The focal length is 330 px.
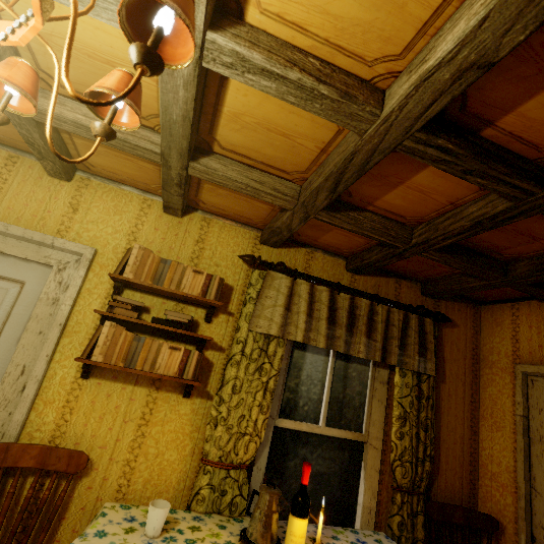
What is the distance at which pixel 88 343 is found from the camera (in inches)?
83.0

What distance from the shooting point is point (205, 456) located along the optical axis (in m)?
2.29

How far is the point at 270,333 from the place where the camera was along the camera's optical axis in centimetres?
243

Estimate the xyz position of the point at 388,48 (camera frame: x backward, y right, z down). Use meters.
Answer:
(-1.06, 0.40, -0.76)

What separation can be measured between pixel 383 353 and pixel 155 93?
2486 mm

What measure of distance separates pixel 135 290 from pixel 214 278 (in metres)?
0.60

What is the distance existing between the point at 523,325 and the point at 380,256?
1.63 metres

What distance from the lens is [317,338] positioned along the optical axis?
2.59 metres

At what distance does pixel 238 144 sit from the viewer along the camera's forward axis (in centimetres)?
175

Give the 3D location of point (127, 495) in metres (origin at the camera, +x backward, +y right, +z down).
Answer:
(-2.21, -0.94, 1.44)

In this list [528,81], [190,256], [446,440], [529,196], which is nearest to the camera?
[528,81]

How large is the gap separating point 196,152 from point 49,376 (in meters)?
1.75

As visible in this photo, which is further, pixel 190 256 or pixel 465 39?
pixel 190 256

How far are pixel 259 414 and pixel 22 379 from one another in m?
1.56

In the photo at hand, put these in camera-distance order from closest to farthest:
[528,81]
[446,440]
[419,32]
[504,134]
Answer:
1. [419,32]
2. [528,81]
3. [504,134]
4. [446,440]

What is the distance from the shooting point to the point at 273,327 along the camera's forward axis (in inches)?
96.4

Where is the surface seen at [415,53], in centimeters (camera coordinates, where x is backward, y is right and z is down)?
(-105, 49, -74)

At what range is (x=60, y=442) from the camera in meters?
2.16

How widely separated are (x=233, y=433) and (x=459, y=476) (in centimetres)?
214

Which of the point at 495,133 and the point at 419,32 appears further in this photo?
the point at 495,133

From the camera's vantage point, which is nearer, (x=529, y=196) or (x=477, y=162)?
(x=477, y=162)

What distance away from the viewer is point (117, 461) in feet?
7.32

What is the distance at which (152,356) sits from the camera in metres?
2.19
